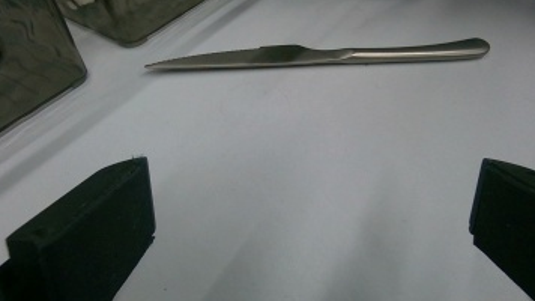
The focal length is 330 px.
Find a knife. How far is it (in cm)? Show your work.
Pixel: (286, 54)
Endpoints: (164, 60), (488, 48)
Size in the image = √((488 − 164)² + (60 − 48)²) = 324 px
True size ≈ 22.3 cm
Distance = focal length × true size / size in the image = 330 × 22.3 / 324 = 22.7 cm
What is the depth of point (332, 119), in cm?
18.7
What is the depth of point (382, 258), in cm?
14.0
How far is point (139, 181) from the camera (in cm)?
7.6
